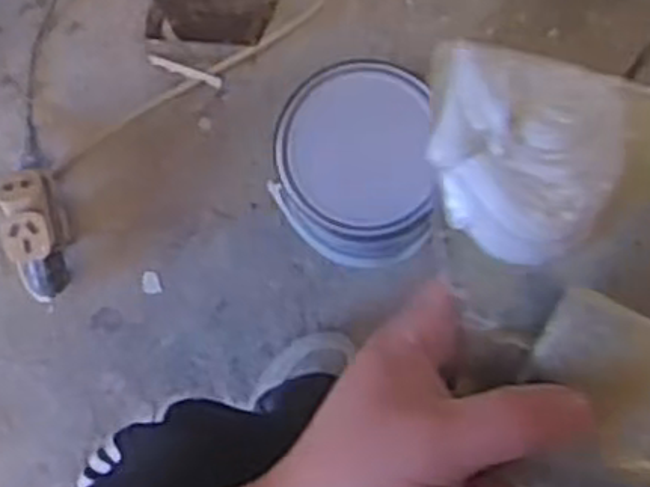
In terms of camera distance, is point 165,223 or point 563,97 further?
point 165,223

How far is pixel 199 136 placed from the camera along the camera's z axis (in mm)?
1010

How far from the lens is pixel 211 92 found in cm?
101.5

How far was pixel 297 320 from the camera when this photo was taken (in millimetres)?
980

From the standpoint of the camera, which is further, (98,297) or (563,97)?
(98,297)

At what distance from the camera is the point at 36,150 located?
3.328 feet

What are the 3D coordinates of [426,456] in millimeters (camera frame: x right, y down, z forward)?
(33, 70, 321)

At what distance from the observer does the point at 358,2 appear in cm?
102.1

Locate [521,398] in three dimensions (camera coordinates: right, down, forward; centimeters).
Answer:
(6.5, 5.2, 32.2)

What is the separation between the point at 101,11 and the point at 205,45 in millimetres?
113

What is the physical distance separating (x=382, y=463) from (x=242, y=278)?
66.6 centimetres

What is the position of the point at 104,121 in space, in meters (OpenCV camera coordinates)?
(-0.218, -0.122, 1.018)

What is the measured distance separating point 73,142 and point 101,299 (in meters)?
0.160

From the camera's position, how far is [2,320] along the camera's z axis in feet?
3.233

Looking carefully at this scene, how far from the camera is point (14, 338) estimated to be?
3.229ft

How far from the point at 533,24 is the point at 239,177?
345mm

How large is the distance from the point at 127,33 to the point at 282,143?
278 mm

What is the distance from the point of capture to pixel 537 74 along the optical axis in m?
0.338

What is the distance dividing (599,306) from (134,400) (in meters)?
0.714

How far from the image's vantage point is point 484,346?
355mm
